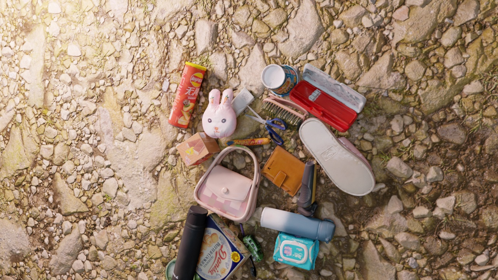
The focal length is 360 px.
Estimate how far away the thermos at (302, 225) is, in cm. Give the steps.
Opposite edges: (261, 216), (334, 233)
True span parallel to the image plane ~ 22.7 cm
Apparent span = sqrt((334 - 261)**2 + (233 - 216)**2) = 75 px
Distance from the camera = focal length * true span / apparent span = 360 * 22.7 / 75 = 109.0 cm
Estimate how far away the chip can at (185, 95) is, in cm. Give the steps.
Opposite edges: (196, 64), (177, 126)
True span parallel to the image plane ~ 21.7 cm
Apparent span = sqrt((196 - 177)**2 + (126 - 64)**2) = 65 px
Distance from the camera = focal length * true span / apparent span = 360 * 21.7 / 65 = 120.2 cm
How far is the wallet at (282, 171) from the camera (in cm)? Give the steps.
Opposite edges: (266, 161), (301, 185)
True span parallel to the image plane ~ 12.9 cm
Apparent span = sqrt((301 - 266)**2 + (185 - 161)**2) = 42 px
Distance from the camera = focal length * true span / apparent span = 360 * 12.9 / 42 = 110.6 cm
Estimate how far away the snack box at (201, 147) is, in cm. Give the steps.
Opposite edges: (182, 160), (215, 139)
True span parallel to the image plane ~ 12.7 cm
Apparent span = sqrt((215 - 182)**2 + (160 - 139)**2) = 39 px
Distance from the camera = focal length * true span / apparent span = 360 * 12.7 / 39 = 117.2 cm
